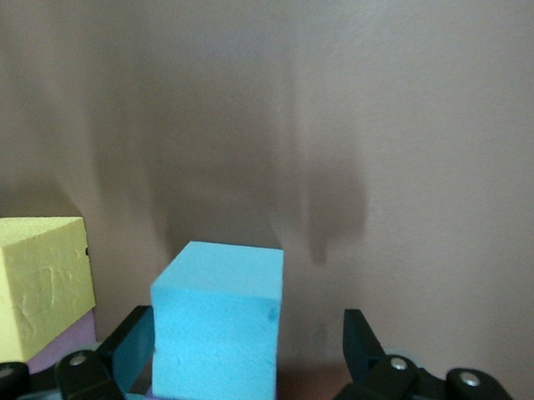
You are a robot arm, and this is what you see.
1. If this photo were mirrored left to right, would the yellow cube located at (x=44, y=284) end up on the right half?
yes
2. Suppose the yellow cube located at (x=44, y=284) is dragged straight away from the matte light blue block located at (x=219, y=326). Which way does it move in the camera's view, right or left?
left
